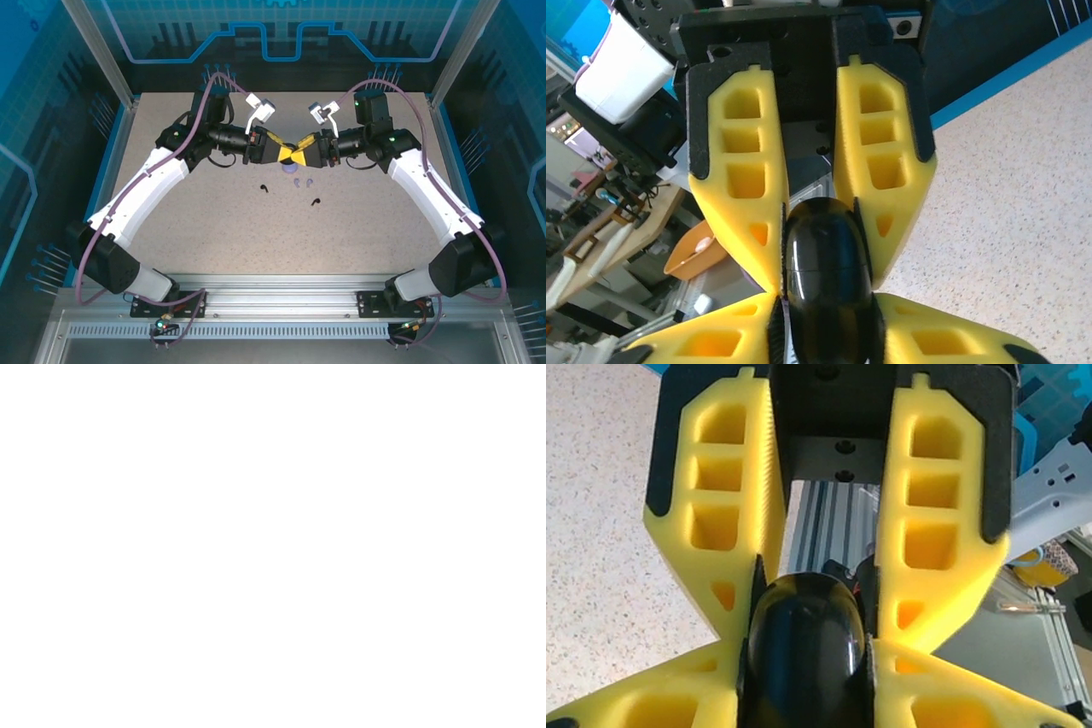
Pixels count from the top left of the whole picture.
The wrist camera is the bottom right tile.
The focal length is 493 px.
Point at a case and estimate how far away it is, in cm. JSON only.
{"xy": [806, 670], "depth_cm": 7.2}
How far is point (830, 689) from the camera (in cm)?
7.0
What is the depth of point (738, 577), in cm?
10.1
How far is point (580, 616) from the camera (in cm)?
42.1
